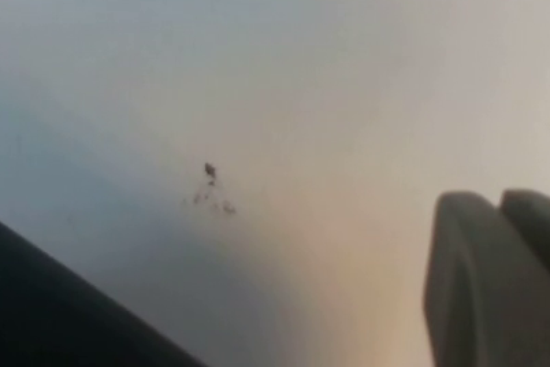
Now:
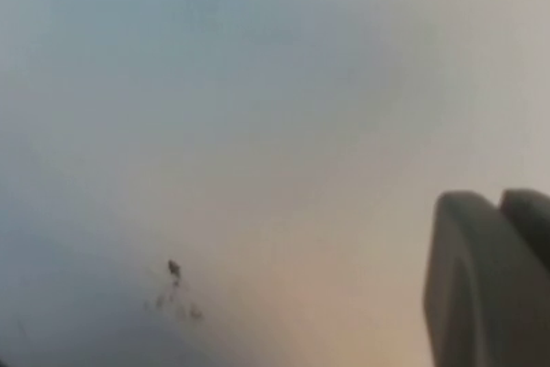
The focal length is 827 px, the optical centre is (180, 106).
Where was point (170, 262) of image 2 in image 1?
[206, 164]
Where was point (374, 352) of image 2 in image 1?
[387, 248]
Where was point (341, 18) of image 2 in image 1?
out of view
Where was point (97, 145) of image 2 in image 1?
[139, 63]
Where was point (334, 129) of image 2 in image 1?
[357, 50]
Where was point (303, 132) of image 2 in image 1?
[329, 52]
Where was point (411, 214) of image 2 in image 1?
[425, 126]
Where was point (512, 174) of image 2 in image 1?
[518, 91]
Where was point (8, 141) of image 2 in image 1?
[56, 58]
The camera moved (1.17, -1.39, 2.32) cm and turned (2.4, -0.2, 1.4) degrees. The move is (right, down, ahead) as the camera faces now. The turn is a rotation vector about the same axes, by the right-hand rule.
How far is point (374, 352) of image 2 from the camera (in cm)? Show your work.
Match in image 1: (387, 248)
Lens distortion: small
Without the rotation = (387, 248) rotated by (-2.4, 0.2, -1.4) degrees = (396, 279)
Parallax in y = 279 − 352 = -73 px
Pixels from centre = 279 − 106 = 173 px
Depth = (focal length × move down − pixels from centre × move ahead) ÷ parallax = (827 × (-1.39) − 173 × 2.32) ÷ (-73) = (-1149.53 − 401.36) ÷ (-73) = -1550.89 ÷ (-73) = 21.2 cm
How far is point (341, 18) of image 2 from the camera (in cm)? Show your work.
Match in image 1: out of view, so can't triangulate
Estimated depth ≈ 23.1 cm
